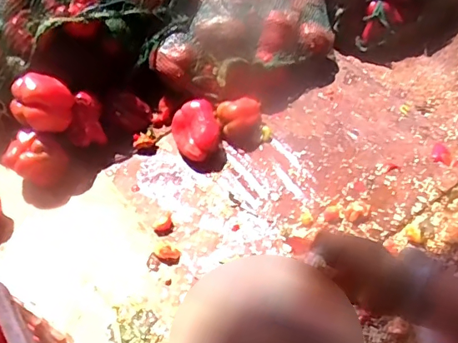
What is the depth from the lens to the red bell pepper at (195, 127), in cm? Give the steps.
Opposite edges: (195, 99), (195, 164)
True span parallel to the image plane ≈ 13.7 cm
Span in pixels = 164 - 99 = 65 px
Focal length ≈ 480 px
Depth = focal length × true span / span in pixels = 480 × 13.7 / 65 = 101.2 cm
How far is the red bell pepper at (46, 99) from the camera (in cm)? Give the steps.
Opposite edges: (10, 102), (74, 102)
True span parallel to the image plane ≈ 12.5 cm
Span in pixels = 74 - 10 = 64 px
Depth = focal length × true span / span in pixels = 480 × 12.5 / 64 = 93.8 cm
